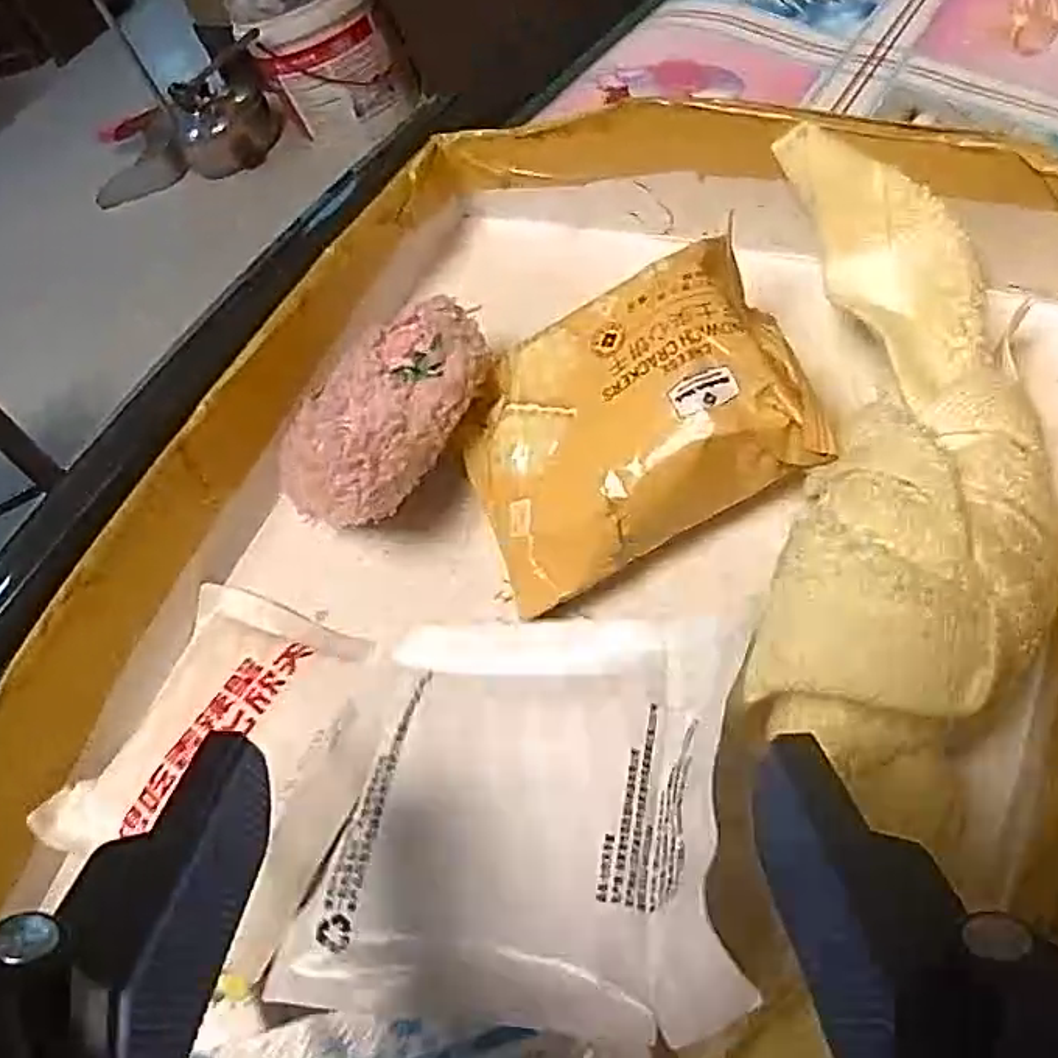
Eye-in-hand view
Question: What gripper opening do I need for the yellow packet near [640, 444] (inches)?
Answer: I'd estimate 2.8 inches.

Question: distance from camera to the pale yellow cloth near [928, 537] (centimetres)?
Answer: About 13.4 centimetres from the camera.

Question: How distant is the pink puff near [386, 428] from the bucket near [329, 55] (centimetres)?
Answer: roughly 174.5 centimetres

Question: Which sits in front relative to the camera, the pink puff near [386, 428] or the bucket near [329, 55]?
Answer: The pink puff sits closer.

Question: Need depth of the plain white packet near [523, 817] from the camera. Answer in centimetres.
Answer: The depth is 14.3 centimetres.

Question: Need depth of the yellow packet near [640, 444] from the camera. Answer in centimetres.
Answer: 17.9 centimetres.

